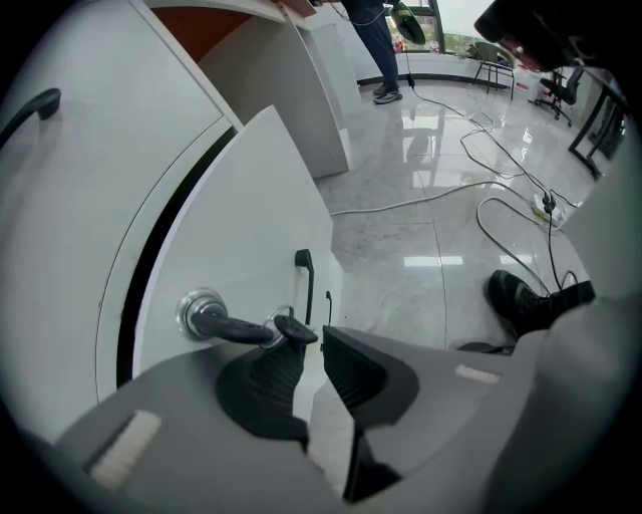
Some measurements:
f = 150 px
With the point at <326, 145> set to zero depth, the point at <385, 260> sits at -12 cm.
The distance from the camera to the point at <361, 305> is 42 cm.
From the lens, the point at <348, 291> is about 45 cm away.
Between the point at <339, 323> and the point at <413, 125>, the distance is 117 cm.
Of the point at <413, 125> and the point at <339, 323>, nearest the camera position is the point at <339, 323>.
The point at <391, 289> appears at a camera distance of 41 cm.
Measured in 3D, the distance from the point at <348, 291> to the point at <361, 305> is 6 cm.
